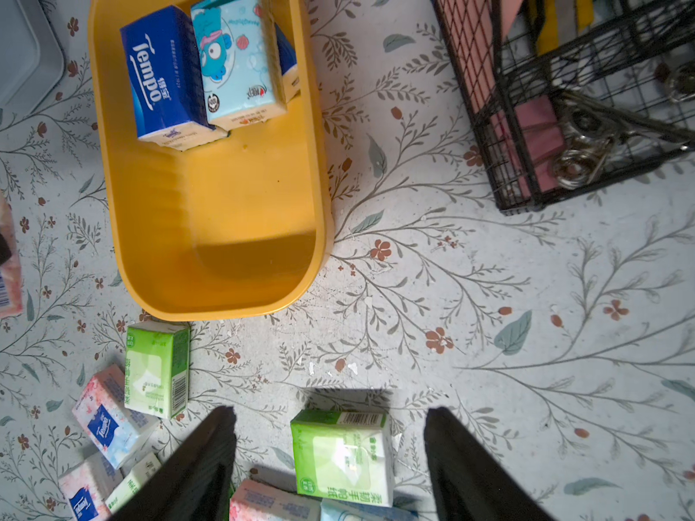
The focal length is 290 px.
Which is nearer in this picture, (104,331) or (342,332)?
(342,332)

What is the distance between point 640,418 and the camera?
201mm

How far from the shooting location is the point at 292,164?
240mm

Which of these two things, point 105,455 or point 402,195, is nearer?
point 402,195

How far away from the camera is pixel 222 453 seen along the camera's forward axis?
0.078 metres

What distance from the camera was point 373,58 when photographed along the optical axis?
8.83 inches

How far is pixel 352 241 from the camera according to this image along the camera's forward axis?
0.237 m

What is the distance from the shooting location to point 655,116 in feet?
0.614

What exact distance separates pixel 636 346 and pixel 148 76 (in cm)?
37.0

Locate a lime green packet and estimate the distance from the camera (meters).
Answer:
(342, 455), 0.217 meters

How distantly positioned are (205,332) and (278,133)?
0.184 meters

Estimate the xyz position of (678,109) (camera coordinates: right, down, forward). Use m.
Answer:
(0.199, -0.085, 0.185)

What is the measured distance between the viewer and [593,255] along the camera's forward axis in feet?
0.662

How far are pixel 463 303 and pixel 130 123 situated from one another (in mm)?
290

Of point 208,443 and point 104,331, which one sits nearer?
point 208,443

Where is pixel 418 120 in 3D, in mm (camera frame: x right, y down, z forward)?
(52, -98, 220)

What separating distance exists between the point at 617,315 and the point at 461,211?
117 mm

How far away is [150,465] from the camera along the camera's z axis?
28.5cm
